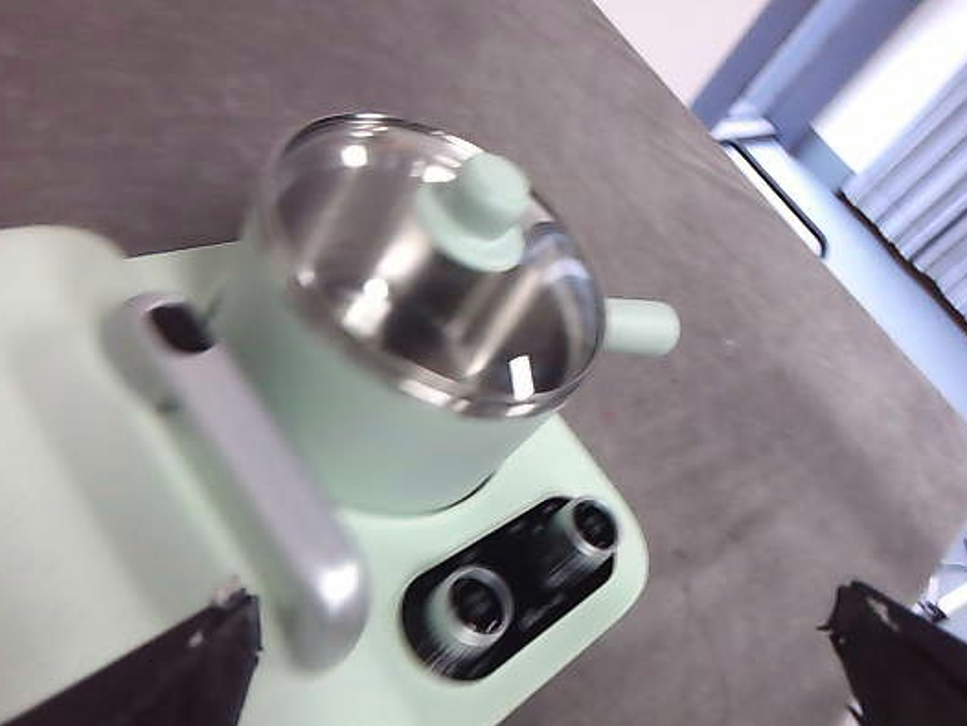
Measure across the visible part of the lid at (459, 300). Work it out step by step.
True span: about 15.8 cm
Edges: (308, 125), (553, 409)
Span in the image = sqrt((553 - 308)^2 + (409 - 125)^2) = 375 px
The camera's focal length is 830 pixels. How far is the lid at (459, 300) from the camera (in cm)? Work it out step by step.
Depth = focal length * true span / span in the image = 830 * 15.8 / 375 = 35.0 cm
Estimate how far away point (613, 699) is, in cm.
44.6
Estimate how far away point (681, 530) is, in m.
0.553
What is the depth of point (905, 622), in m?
0.104
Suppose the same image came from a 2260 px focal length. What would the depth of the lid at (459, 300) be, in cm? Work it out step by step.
Depth = focal length * true span / span in the image = 2260 * 15.8 / 375 = 95.2 cm
